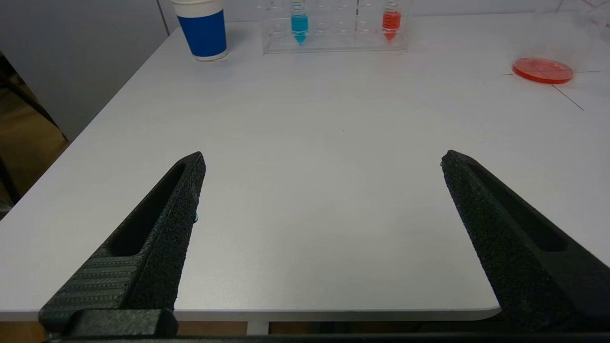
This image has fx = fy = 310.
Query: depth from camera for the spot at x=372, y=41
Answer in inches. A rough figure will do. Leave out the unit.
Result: 20
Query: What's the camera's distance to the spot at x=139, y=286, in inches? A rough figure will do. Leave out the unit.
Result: 3
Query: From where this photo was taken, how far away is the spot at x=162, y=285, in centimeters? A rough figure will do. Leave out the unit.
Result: 8
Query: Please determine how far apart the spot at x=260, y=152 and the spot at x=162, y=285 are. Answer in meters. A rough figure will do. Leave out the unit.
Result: 0.25
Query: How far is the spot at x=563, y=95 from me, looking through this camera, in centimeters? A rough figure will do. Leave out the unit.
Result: 38
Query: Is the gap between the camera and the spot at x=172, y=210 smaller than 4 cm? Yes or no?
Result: no
